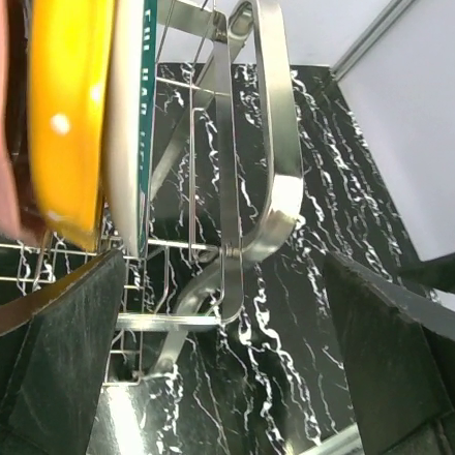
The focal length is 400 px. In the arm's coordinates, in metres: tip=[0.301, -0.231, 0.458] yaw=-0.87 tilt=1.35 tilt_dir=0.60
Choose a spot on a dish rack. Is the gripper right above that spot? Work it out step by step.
Dish rack: at (226, 261)
Going straight down, the gripper lands at: (168, 308)
Offset right in the picture ~ 0.038 m
Offset up in the picture ~ 0.036 m
Picture right, in the arm's axes = (cos(yaw), sin(yaw)) = (cos(-0.87), sin(-0.87)) = (0.645, -0.764)
Picture up, in the arm's axes = (-sin(yaw), cos(yaw)) = (0.764, 0.645)
Move = offset right * picture right + offset up * picture up = 0.038 * (0.645, -0.764) + 0.036 * (0.764, 0.645) = (0.052, -0.006) m
New position = tip + move = (0.301, -0.231) + (0.052, -0.006) = (0.353, -0.237) m
Distance to move = sqrt(0.052**2 + (-0.006)**2) = 0.052 m
Lined up (within 0.02 m)? 0.052 >= 0.02, so no
